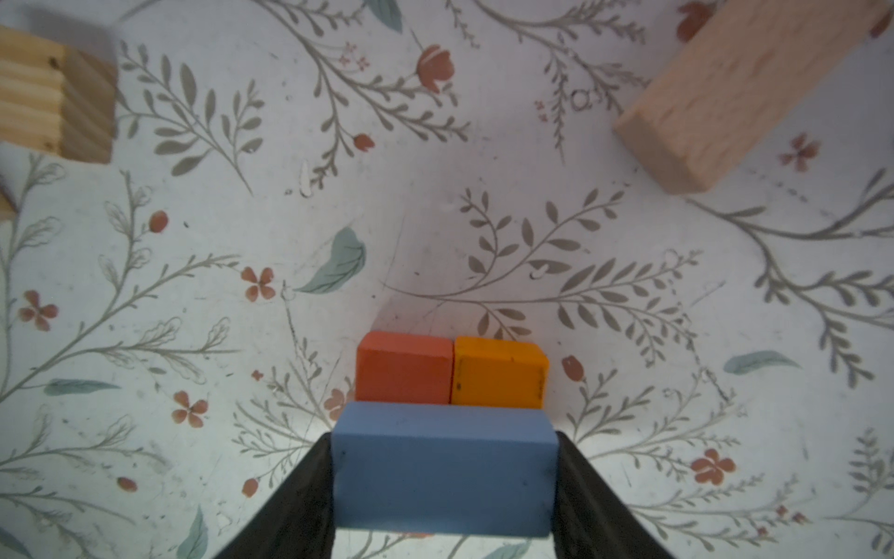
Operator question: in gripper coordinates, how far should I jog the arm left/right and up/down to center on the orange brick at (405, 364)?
left 11 millimetres, up 22 millimetres
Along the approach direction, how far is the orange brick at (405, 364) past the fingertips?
11 millimetres
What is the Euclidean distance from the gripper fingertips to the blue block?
12 millimetres
